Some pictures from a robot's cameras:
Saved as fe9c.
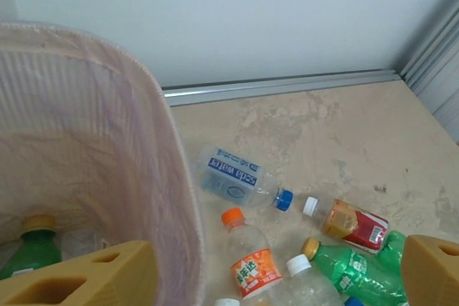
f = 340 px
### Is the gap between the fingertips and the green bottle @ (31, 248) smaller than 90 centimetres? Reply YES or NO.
YES

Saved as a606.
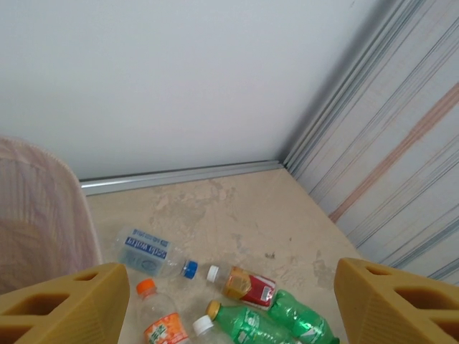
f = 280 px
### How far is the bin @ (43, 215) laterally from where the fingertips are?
Estimate: 19.1 centimetres left.

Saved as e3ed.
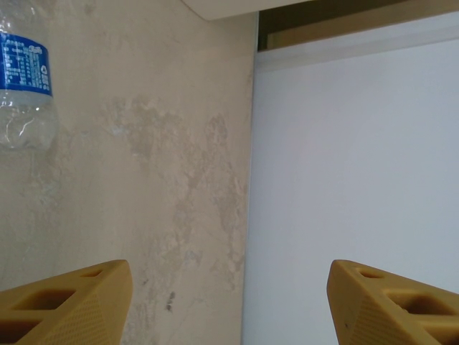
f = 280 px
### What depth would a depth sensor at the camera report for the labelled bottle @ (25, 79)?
It's about 21.6 centimetres away.

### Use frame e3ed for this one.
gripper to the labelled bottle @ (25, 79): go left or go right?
Left, that's it.

